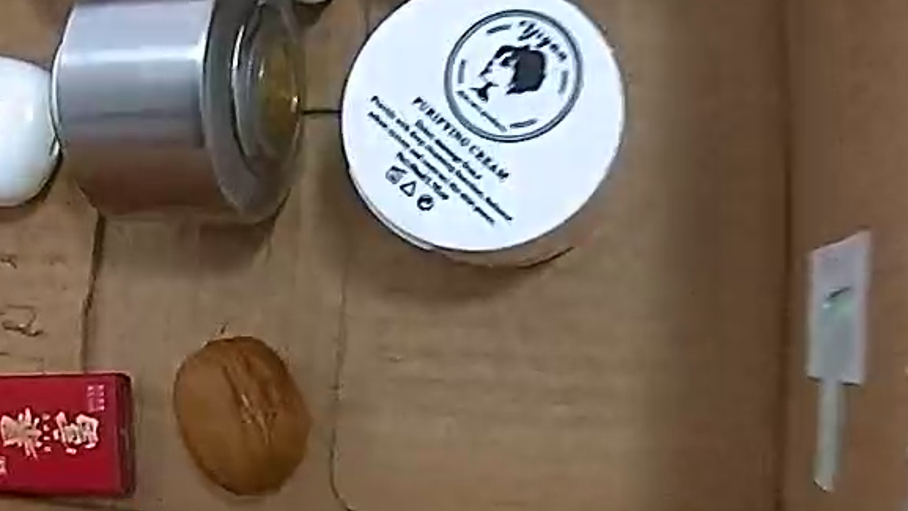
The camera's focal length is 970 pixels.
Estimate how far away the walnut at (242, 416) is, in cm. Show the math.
Actual span ≈ 4.4 cm
Edge pixels: (206, 344), (278, 489)
Span in pixels = √((278 - 206)² + (489 - 344)²) = 162 px
Distance = focal length · actual span / span in pixels = 970 · 4.4 / 162 = 26.3 cm
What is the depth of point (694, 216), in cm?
26.2
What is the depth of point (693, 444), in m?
0.25
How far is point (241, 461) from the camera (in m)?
0.24
